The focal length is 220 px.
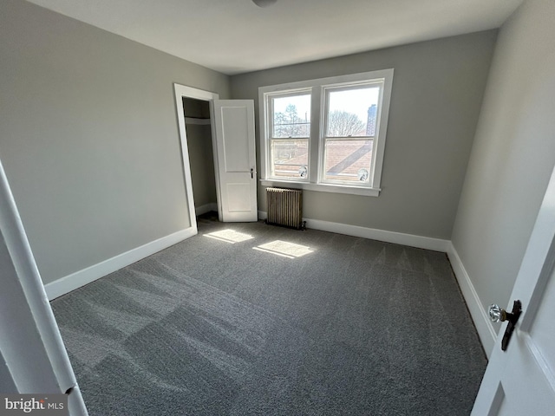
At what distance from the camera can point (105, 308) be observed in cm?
201

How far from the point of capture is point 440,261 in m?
2.72

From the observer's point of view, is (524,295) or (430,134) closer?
(524,295)

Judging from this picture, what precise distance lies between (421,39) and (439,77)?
1.51 ft

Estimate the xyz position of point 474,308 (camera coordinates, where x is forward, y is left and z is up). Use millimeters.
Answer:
(1868, -1640, -840)

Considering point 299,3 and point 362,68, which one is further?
point 362,68

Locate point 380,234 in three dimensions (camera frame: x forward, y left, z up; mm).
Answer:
(3283, -1501, -386)

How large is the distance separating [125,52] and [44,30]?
2.15 feet

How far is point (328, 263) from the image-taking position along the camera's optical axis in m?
2.73

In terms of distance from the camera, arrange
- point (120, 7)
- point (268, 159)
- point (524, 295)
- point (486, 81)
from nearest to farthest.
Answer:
point (524, 295)
point (120, 7)
point (486, 81)
point (268, 159)

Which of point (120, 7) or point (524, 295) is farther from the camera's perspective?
point (120, 7)

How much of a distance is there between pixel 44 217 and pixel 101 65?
158 centimetres

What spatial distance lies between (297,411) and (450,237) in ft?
9.07

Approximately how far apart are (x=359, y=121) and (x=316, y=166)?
855mm

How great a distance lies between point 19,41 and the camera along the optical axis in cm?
178

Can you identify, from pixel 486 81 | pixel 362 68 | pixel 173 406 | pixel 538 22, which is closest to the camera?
pixel 173 406

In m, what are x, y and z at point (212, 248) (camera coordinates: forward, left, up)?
(3.14, 0.92, -0.56)

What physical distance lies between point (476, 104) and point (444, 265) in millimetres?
1825

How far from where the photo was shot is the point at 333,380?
4.61ft

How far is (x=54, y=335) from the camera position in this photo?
42cm

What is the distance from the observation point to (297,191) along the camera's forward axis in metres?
3.65

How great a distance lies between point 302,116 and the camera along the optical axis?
11.5ft

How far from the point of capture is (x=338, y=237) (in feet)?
11.2
